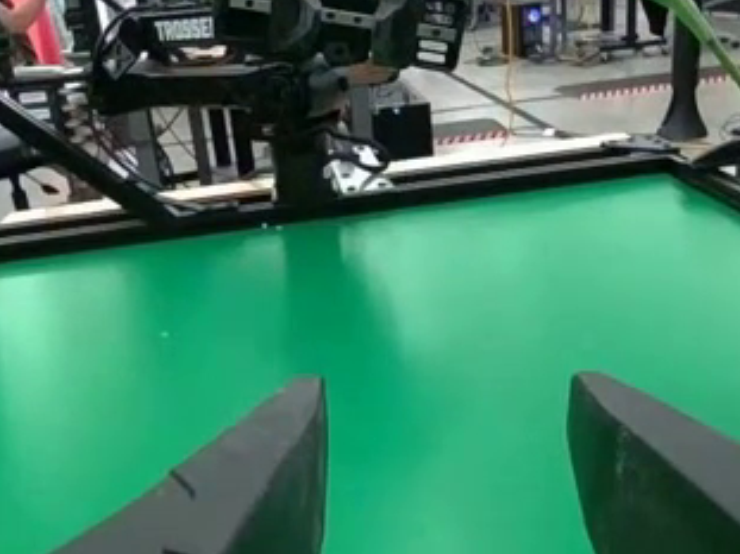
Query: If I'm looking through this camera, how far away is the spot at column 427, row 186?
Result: ~0.794 m
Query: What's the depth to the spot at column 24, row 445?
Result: ~0.456 m
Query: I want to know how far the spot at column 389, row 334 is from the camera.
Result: ~0.536 m
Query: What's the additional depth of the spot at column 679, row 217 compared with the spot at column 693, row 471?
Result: ~0.617 m
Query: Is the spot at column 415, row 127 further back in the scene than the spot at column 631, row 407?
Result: yes
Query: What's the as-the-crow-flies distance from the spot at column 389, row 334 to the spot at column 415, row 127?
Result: ~2.268 m
